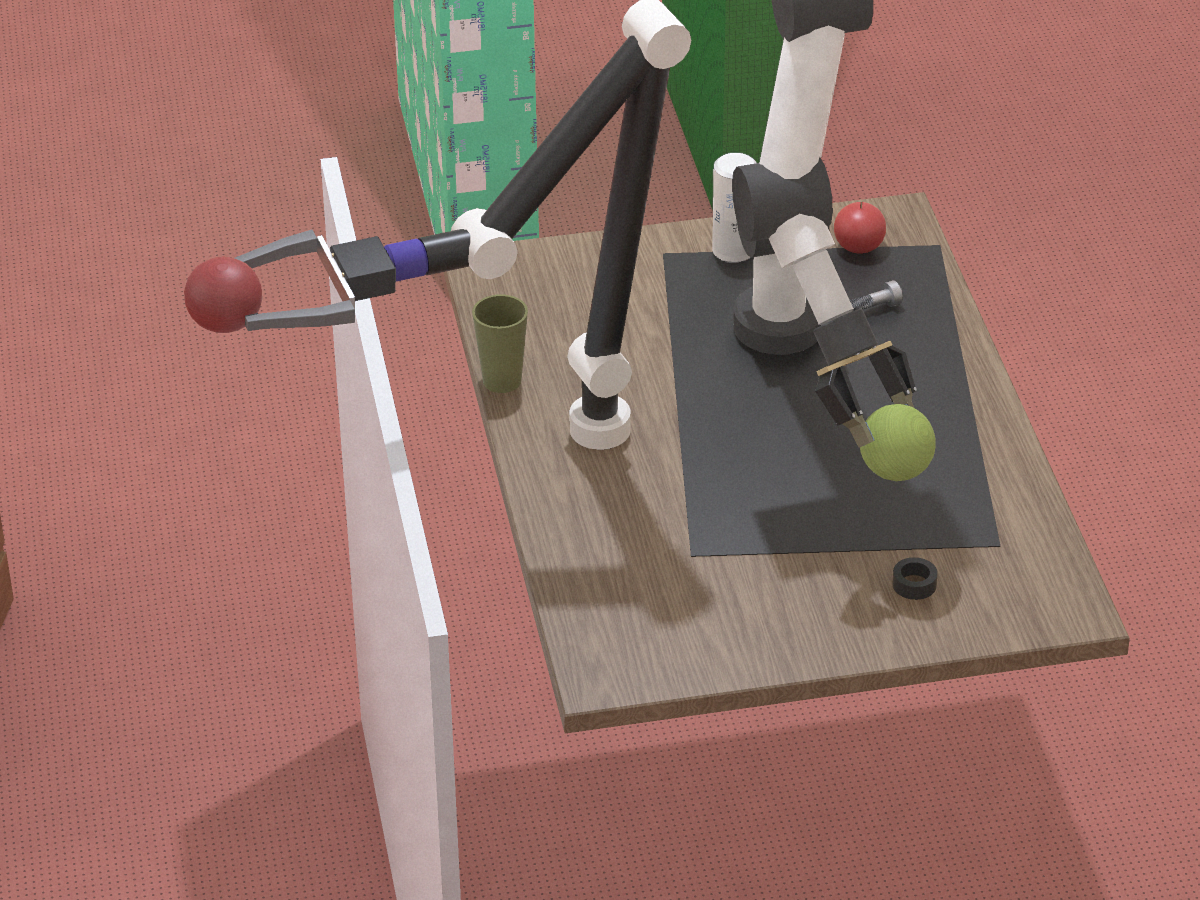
**Give me the depth of the point at (x=638, y=189). (in metres)**
It's roughly 3.71m from the lens.

**The cup at (x=500, y=340) and the point at (x=1170, y=761): which of them is farther from the lens?**
The point at (x=1170, y=761) is further away.

**Relative to the camera, is the point at (x=910, y=476) nearer than the point at (x=691, y=208)? Yes or no?**
Yes

**The bolt at (x=880, y=297): more than 3m from the lens or not? Yes or no?**
Yes

**Compute the depth of the point at (x=757, y=259) in camera coordinates. (in metres)**
It's about 3.99m away.

**Depth to the point at (x=783, y=250), please. (in metres)**
The camera is 3.68m from the point at (x=783, y=250).

**Kindly provide the distance between the bolt at (x=880, y=297) and the cup at (x=500, y=340). (in metres)**
It's about 0.49m.

